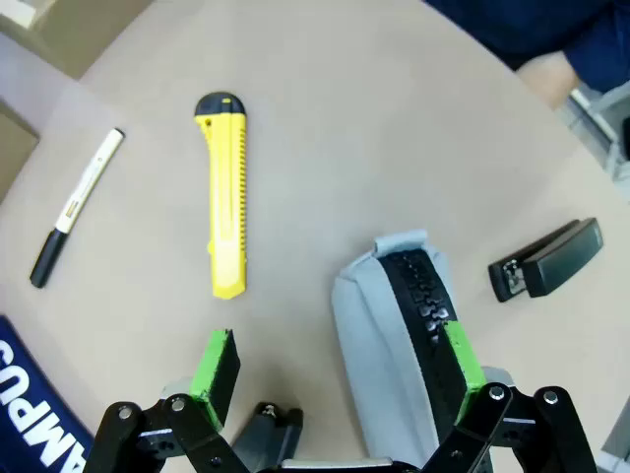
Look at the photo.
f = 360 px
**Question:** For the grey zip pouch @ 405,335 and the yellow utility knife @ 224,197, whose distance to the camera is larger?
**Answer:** yellow utility knife

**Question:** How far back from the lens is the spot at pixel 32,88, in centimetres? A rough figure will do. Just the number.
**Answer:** 23

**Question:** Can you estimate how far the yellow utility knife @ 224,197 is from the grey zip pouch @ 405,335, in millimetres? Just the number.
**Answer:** 146

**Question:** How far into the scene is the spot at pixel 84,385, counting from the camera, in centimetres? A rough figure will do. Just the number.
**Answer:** 22

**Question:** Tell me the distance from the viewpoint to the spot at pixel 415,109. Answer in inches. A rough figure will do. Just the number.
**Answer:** 11

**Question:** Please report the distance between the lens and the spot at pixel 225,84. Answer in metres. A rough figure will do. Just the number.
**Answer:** 0.25

